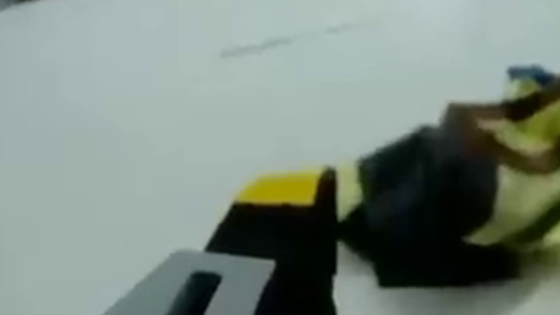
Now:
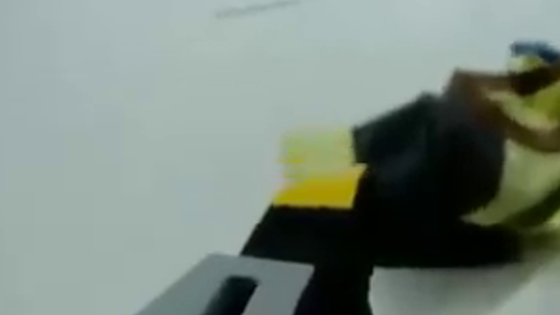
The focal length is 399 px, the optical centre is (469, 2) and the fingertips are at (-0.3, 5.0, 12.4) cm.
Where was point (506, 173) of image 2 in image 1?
[500, 197]
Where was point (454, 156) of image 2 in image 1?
[451, 185]
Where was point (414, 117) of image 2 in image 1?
[411, 150]
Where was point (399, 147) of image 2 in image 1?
[397, 181]
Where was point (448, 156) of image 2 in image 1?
[445, 186]
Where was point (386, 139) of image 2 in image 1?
[387, 171]
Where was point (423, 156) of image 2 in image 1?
[421, 188]
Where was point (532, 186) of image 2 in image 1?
[525, 208]
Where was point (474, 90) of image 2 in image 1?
[469, 121]
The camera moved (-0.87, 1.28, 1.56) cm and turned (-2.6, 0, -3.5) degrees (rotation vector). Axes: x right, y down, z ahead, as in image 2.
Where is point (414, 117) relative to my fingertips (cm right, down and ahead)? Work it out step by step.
Match in image 1: (411, 150)
Lens distortion: too large to triangulate
Depth ≈ 21.0 cm
Right of the camera ≈ -3.0 cm
Down from the camera ≈ 6.2 cm
Offset = (right, down, depth) - fingertips = (-3.0, 6.2, 21.0) - (-0.3, 5.0, 12.4) = (-2.7, 1.2, 8.6) cm
Between the fingers? no
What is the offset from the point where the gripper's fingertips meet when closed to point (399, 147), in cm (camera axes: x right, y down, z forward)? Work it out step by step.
Match in image 1: (397, 181)
Lens distortion: noticeable, but triangulation still works here
Without the rotation = (397, 181) rotated by (2.6, 0, 3.5) degrees = (388, 155)
Parallax in x = 388 - 399 = -11 px
Pixels from centre = 388 - 469 = -81 px
Depth = (focal length · move right - pixels from centre · move ahead) / parallax = (399 · (-0.87) - (-81) · 1.56) / (-11) = (-347.13 - (-126.36)) / (-11) = -220.77 / (-11) = 20.1 cm
Right of the camera ≈ -3.7 cm
Down from the camera ≈ 7.7 cm
Offset = (right, down, depth) - fingertips = (-3.7, 7.7, 20.1) - (-0.3, 5.0, 12.4) = (-3.4, 2.7, 7.7) cm
Between the fingers? no
